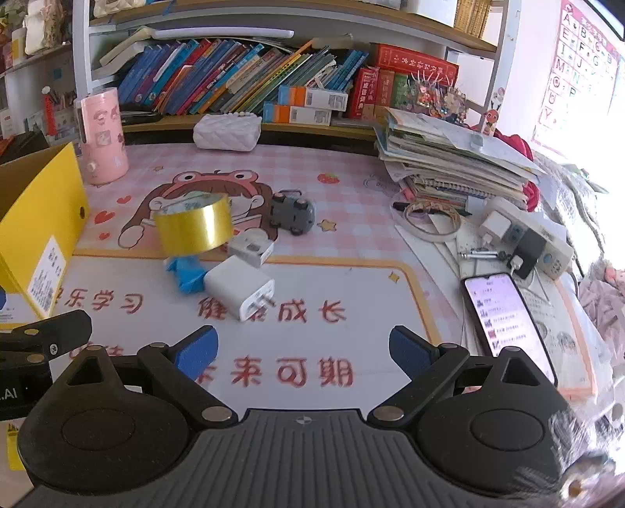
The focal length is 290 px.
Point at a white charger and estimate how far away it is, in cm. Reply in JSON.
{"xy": [244, 290], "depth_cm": 24.7}
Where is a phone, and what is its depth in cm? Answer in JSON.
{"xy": [502, 318], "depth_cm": 25.2}
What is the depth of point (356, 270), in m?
0.316
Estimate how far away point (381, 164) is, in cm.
55.1
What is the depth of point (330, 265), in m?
0.318
